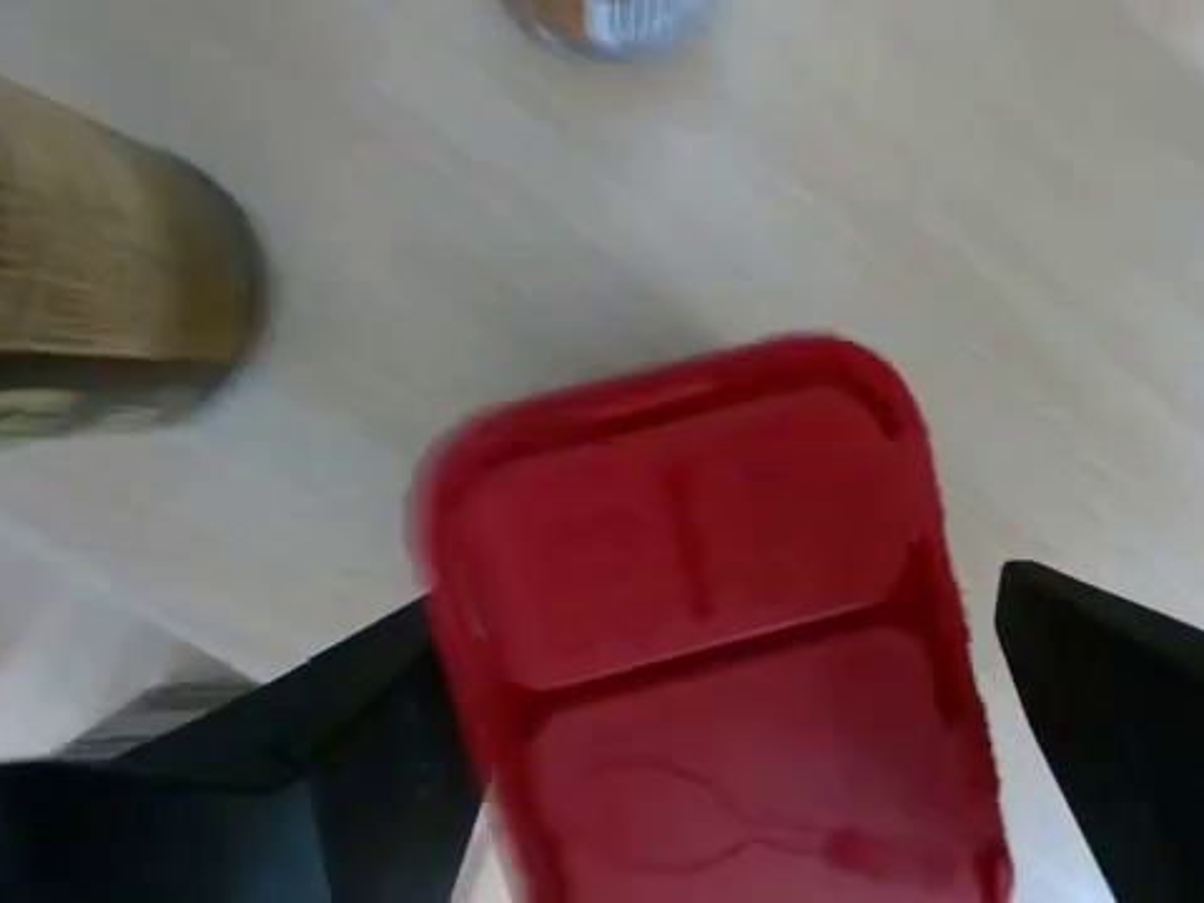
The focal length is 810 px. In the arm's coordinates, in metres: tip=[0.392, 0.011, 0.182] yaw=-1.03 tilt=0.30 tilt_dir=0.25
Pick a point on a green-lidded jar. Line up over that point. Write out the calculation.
Green-lidded jar: pixel (66, 302)
Where the gripper would land: (767, 593)
Error right in the image ≈ -0.088 m
Error up in the image ≈ 0.038 m
Image right, in the arm's axes = (cos(yaw), sin(yaw)) = (cos(-1.03), sin(-1.03)) = (0.515, -0.857)
Image up, in the arm's axes = (-sin(yaw), cos(yaw)) = (0.857, 0.515)
Move = error right × image right + error up × image up = -0.088 × (0.515, -0.857) + 0.038 × (0.857, 0.515) = (-0.013, 0.095) m
New position = tip + move = (0.392, 0.011) + (-0.013, 0.095) = (0.379, 0.106) m
Length of the move = √((-0.013)² + 0.095²) = 0.096 m
Already lined up (within 0.02 m)? 0.096 ≥ 0.02, so no
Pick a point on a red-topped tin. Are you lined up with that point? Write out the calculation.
Red-topped tin: pixel (698, 603)
Where the gripper would land: (767, 593)
Error right in the image ≈ -0.013 m
Error up in the image ≈ 0.009 m
Image right, in the arm's axes = (cos(yaw), sin(yaw)) = (cos(-1.03), sin(-1.03)) = (0.515, -0.857)
Image up, in the arm's axes = (-sin(yaw), cos(yaw)) = (0.857, 0.515)
Move = error right × image right + error up × image up = -0.013 × (0.515, -0.857) + 0.009 × (0.857, 0.515) = (0.001, 0.016) m
New position = tip + move = (0.392, 0.011) + (0.001, 0.016) = (0.393, 0.027) m
Length of the move = √(0.001² + 0.016²) = 0.016 m
Lined up (within 0.02 m)? 0.016 < 0.02, so yes
